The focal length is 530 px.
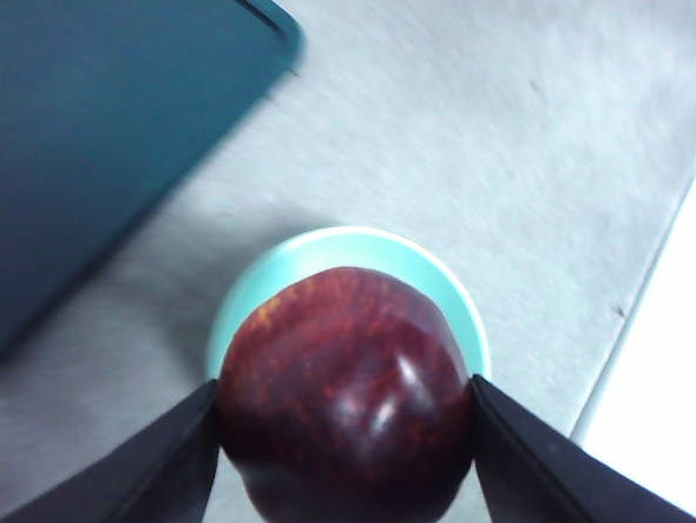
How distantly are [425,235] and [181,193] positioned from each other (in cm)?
14.0

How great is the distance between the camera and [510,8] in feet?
1.265

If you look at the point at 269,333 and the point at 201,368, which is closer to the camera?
the point at 269,333

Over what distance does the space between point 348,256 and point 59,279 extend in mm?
140

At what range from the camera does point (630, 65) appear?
395 mm

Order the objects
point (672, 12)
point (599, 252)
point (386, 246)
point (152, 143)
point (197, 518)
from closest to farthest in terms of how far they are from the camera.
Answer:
point (197, 518) → point (386, 246) → point (152, 143) → point (599, 252) → point (672, 12)

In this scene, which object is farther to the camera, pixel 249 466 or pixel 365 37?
pixel 365 37

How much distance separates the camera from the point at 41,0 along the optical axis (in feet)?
0.998

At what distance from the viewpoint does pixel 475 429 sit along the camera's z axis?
0.109m

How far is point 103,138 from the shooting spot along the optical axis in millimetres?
286

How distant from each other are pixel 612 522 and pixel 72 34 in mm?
339

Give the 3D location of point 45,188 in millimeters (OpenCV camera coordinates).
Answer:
(-153, -37, 272)

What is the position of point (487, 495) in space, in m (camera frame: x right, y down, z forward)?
(0.028, 0.046, 0.106)

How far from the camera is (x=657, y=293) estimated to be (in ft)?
1.115

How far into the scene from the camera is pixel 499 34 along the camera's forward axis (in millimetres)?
376

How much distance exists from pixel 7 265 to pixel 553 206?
308 millimetres

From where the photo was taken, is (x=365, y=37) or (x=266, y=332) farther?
(x=365, y=37)

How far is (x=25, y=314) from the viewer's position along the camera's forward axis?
25.1 centimetres

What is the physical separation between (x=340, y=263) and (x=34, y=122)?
6.95 inches

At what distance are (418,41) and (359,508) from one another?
0.325 metres

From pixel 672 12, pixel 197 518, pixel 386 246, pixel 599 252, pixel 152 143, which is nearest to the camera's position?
pixel 197 518

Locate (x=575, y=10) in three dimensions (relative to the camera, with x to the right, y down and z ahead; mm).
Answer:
(168, -186, 400)

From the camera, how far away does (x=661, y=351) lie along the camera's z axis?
0.328 meters
